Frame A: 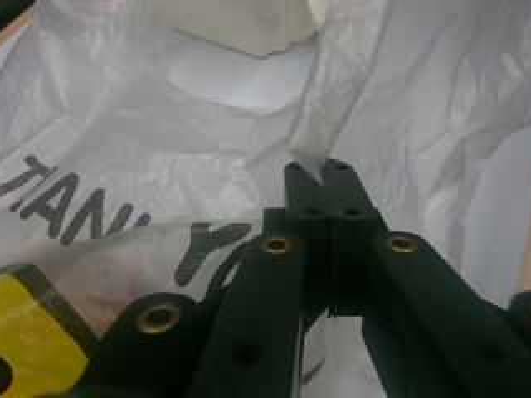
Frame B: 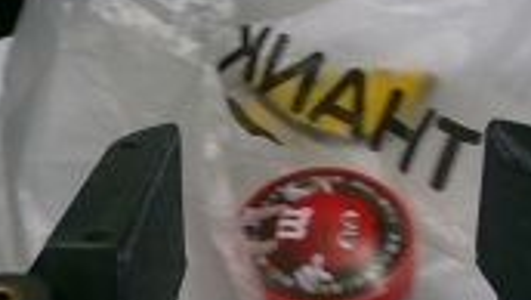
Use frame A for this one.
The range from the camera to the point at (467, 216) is 22.9 cm.
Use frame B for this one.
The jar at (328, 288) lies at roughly 21.7 cm from the camera.
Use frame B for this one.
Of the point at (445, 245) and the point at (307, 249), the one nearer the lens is the point at (307, 249).
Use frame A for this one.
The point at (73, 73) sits 28.3 cm from the camera.
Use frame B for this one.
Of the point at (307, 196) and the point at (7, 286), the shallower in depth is the point at (7, 286).
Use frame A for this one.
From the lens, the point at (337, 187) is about 9.9 cm away.
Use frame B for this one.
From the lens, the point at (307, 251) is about 22.6 cm away.
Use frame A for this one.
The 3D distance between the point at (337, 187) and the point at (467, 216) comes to 17.3 cm.
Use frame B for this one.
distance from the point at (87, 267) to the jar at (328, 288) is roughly 15.1 cm
